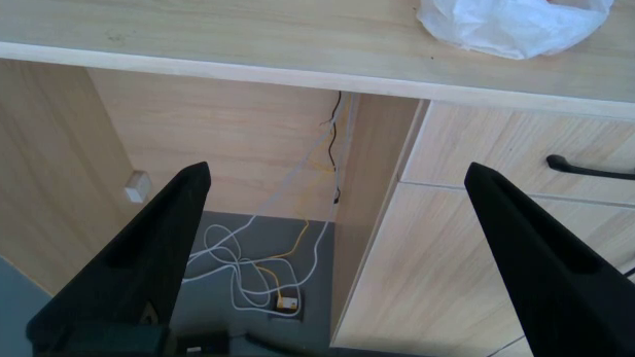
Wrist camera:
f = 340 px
1. Which lies at a shorter distance from the camera: point column 448, row 216 or point column 327, row 71? Tell me briefly.
Point column 327, row 71, it seems.
2. So how far away from us is the bag @ column 512, row 20 in this picture? Tell me briefly.
33.3 cm or so.
3. Is point column 319, row 148 or point column 590, row 31 the nearer one? Answer in a sentence.
Point column 590, row 31 is nearer the lens.
4. Next, the distance between point column 327, row 71 and the bag @ column 512, row 20. Tell me briefly.
18.0 cm or so.
